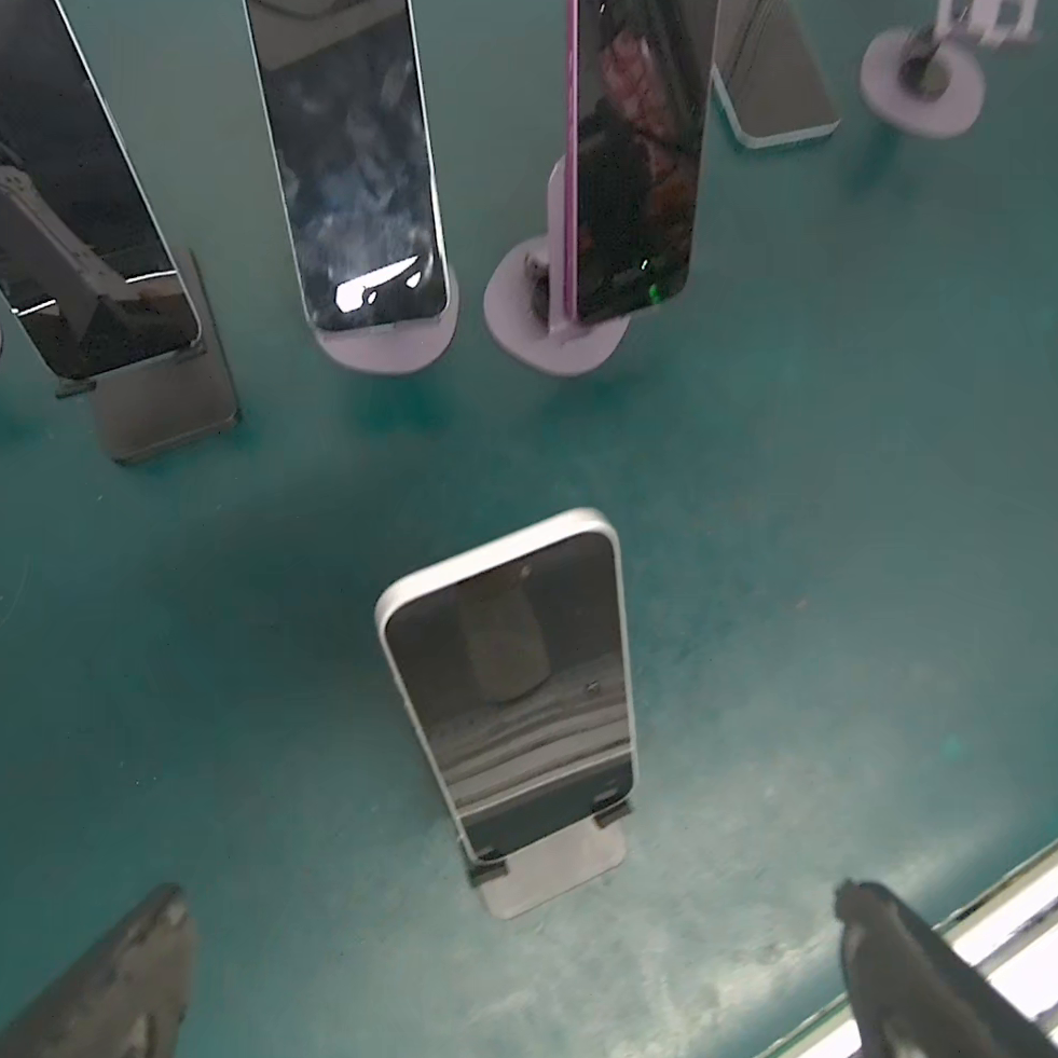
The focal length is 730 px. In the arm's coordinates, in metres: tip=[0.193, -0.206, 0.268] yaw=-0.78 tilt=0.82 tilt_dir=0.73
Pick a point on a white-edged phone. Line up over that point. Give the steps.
White-edged phone: pixel (510, 695)
Where the gripper would land: (472, 853)
Error right in the image ≈ 0.011 m
Error up in the image ≈ 0.046 m
Image right, in the arm's axes = (cos(yaw), sin(yaw)) = (cos(-0.78), sin(-0.78)) = (0.711, -0.703)
Image up, in the arm's axes = (-sin(yaw), cos(yaw)) = (0.703, 0.711)
Move = error right · image right + error up · image up = 0.011 · (0.711, -0.703) + 0.046 · (0.703, 0.711) = (0.040, 0.025) m
Target = tip + move = (0.193, -0.206) + (0.040, 0.025) = (0.233, -0.181) m
Distance to move = √(0.040² + 0.025²) = 0.047 m
Lined up before the move (within 0.02 m)? 0.047 ≥ 0.02, so no
